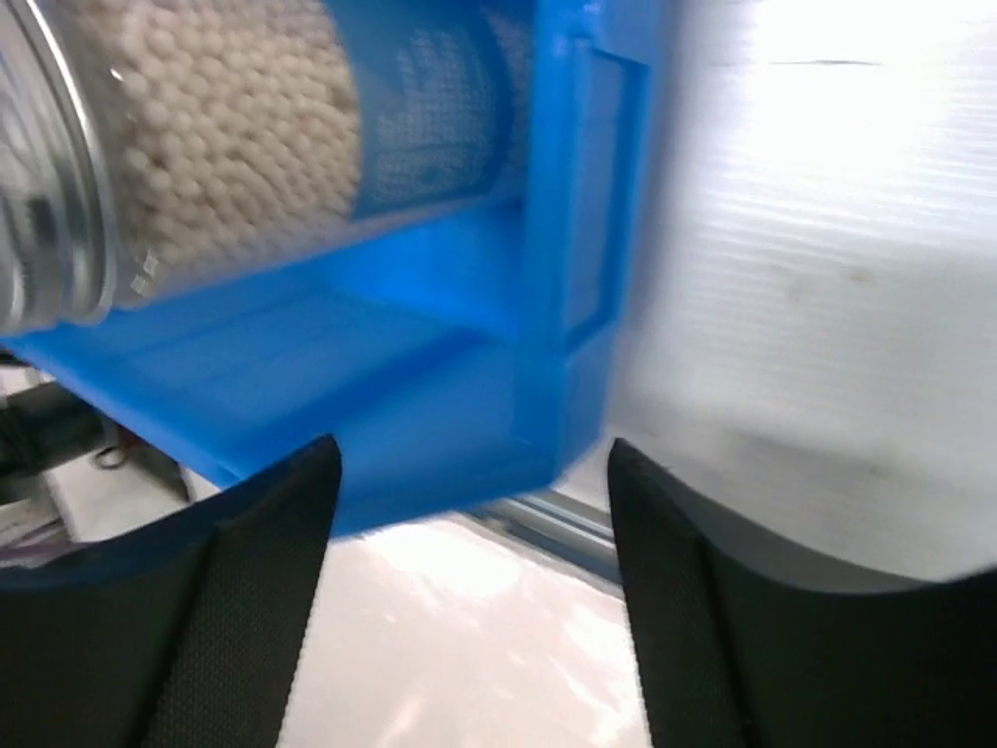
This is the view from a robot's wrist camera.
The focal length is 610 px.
the blue bin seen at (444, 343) along-axis offset from fingertips: 3 inches
lateral correction for the blue bin: left
the cylinder seen at (195, 144) left/right of gripper: left
